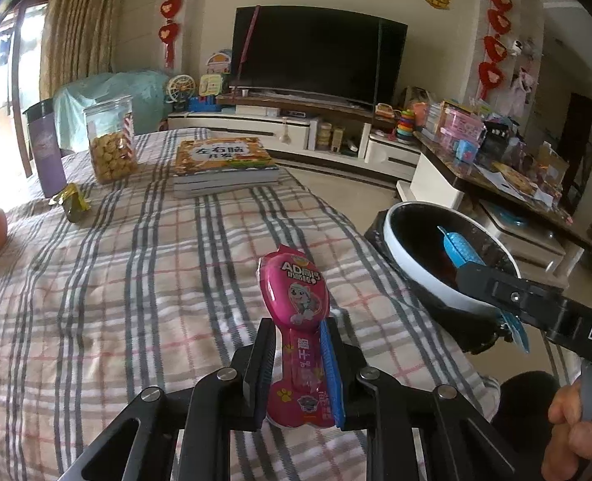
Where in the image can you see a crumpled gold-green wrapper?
(71, 203)

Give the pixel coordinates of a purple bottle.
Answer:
(47, 151)

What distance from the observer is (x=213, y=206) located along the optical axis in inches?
12.05

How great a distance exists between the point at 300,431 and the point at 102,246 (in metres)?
0.278

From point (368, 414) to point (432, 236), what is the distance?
35.9cm

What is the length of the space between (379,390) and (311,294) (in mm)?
70

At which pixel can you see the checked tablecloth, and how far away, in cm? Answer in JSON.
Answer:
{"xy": [128, 308], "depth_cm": 18.3}

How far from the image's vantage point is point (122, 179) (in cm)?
37.6

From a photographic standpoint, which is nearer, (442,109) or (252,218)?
(252,218)

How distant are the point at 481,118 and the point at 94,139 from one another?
154.5cm

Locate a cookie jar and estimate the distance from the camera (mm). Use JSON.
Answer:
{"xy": [111, 143], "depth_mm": 336}

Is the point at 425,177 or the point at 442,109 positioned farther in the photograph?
the point at 425,177

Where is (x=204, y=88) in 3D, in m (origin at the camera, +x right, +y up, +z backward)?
(-0.717, 1.217, -1.665)

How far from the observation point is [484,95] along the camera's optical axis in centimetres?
129.0

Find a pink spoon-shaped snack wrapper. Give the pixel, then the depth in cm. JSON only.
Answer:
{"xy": [293, 292], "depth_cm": 12.7}

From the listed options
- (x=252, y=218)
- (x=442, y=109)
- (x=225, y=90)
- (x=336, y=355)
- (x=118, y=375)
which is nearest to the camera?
(x=336, y=355)

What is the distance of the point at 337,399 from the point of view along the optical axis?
6.9cm

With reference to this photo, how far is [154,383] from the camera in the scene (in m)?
0.141

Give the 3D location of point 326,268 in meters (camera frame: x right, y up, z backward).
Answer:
(0.030, -0.028, -0.254)

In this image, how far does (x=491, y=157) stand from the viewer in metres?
1.091

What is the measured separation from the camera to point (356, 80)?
57.24 inches

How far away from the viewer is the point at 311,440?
4.96 inches
